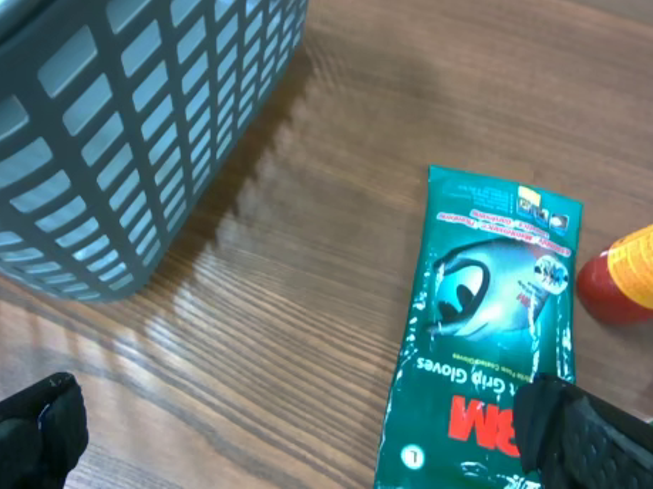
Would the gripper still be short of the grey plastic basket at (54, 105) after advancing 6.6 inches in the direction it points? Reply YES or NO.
NO
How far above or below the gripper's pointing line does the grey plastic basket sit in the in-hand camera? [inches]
1.6 inches up
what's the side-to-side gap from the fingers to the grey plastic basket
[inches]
3.5 inches to the left
